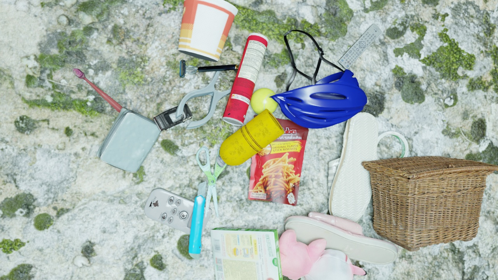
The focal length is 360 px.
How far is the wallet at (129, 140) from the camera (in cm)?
80.7
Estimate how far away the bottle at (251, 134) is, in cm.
82.0
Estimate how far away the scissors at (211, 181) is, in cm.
85.1
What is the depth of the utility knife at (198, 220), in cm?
83.4
